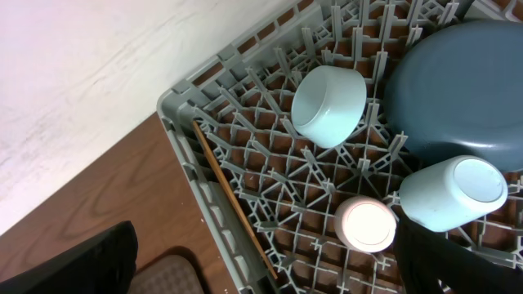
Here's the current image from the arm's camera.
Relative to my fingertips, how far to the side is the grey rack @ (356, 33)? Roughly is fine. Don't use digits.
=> Fourteen centimetres to the right.
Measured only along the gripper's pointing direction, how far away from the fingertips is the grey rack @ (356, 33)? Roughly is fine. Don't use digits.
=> Thirty-four centimetres.
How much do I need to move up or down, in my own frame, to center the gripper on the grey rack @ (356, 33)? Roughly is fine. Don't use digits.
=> Six centimetres up.
